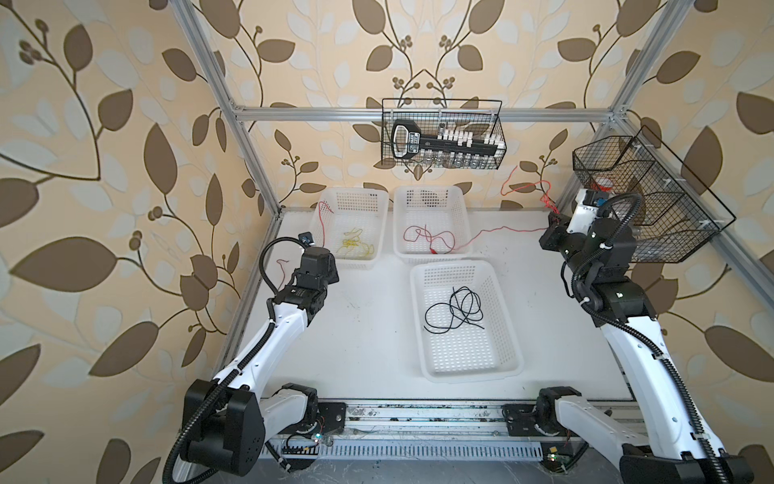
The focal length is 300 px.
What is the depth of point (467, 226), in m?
1.03
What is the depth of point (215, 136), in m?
0.89
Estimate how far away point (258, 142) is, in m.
1.03
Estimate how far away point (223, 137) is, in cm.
93.8
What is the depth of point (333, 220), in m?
1.18
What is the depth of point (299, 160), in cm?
108.8
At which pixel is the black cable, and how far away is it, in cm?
(463, 307), 93.3 cm
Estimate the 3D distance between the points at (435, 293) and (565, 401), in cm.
45.2
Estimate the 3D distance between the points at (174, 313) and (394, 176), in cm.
79.3
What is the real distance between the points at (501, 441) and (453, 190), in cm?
81.5
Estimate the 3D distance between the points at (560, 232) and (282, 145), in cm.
91.4
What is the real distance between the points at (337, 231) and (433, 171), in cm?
43.7
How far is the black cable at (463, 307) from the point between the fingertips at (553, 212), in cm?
40.1
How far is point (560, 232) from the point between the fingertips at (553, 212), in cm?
10.6
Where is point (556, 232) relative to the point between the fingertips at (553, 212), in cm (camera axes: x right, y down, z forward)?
-4.0, 4.9, -8.8
